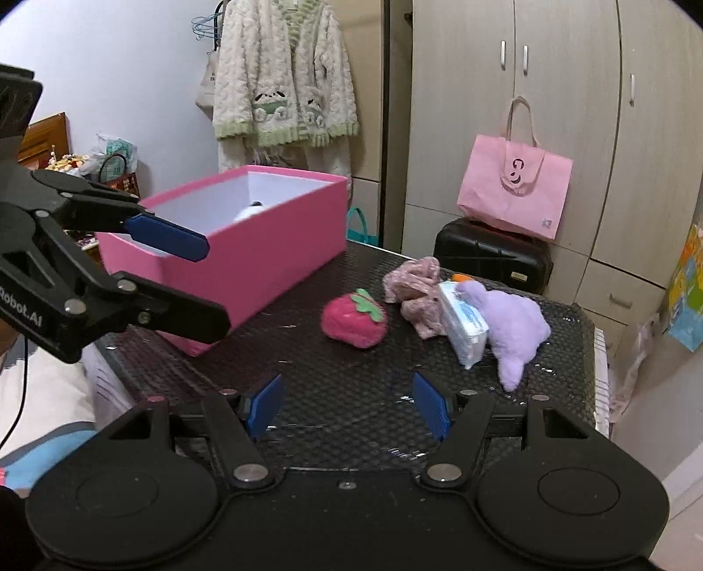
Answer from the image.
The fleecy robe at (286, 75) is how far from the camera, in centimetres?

89 centimetres

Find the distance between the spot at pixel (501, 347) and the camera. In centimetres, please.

27 centimetres

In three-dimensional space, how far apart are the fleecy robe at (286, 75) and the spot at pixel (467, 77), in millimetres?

593 millimetres

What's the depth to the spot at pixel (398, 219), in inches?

51 inches

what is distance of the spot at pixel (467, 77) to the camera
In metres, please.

0.80 metres

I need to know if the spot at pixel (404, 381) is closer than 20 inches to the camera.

yes

